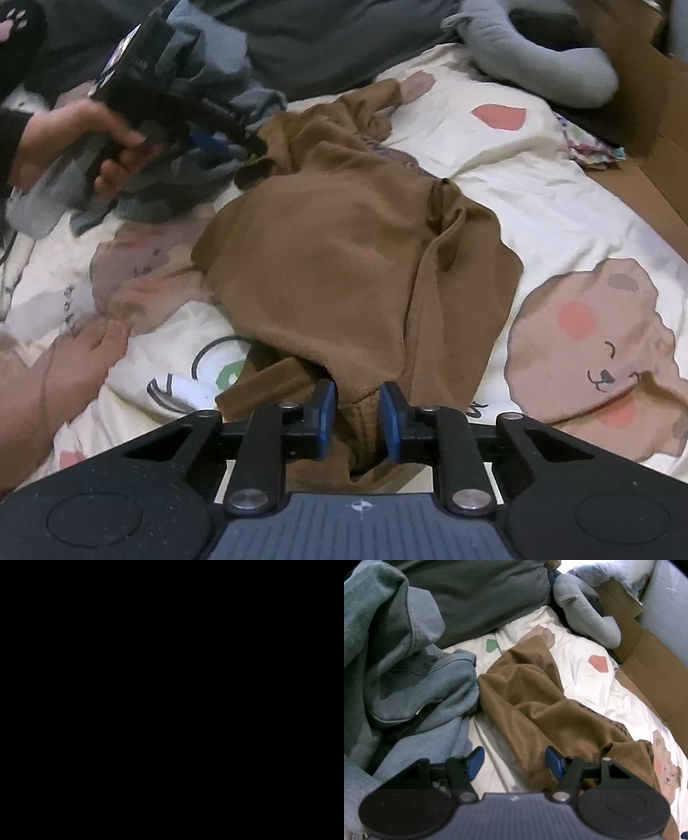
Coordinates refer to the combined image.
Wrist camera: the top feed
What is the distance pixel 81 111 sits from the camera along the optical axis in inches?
8.94

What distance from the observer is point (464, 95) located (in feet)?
1.567

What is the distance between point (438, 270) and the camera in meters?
0.274

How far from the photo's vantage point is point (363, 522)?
4.9 centimetres

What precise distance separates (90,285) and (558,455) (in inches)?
17.50

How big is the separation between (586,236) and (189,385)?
15.07 inches

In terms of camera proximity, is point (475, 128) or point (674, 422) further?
point (475, 128)

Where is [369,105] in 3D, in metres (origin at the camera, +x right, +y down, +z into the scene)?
(0.030, -0.217, 0.439)

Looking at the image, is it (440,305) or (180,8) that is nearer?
(440,305)

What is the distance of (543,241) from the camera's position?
0.333 m

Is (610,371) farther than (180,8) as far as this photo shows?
No

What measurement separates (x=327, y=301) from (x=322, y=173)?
0.145 m

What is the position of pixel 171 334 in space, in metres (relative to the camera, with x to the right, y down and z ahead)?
(-0.149, 0.046, 0.301)

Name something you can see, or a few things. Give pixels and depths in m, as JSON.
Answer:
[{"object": "grey curved cushion", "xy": [541, 60], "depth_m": 0.426}, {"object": "bed", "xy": [561, 219], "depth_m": 0.353}, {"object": "brown garment", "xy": [347, 239], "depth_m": 0.258}]

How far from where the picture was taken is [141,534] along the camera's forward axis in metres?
0.041

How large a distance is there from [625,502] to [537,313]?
26.3cm

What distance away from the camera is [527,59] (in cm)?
43.2

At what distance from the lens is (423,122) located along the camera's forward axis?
0.480 metres
